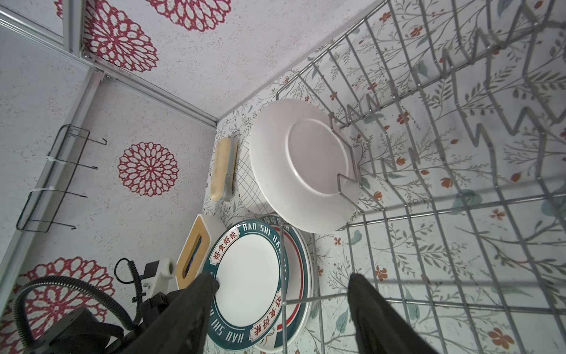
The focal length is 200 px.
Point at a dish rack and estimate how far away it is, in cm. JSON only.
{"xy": [476, 44], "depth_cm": 24.3}
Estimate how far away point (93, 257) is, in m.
0.518
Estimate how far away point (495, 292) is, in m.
0.183
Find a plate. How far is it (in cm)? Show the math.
Position in the image: (299, 156)
Opposite edges: (264, 108), (342, 226)
Apparent size = √((342 − 264)² + (226 − 108)²) = 141 px
Real size ≈ 16.8 cm
Distance from the camera = focal length × real size ÷ apparent size = 200 × 16.8 ÷ 141 = 23.8 cm
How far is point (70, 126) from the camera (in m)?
0.509
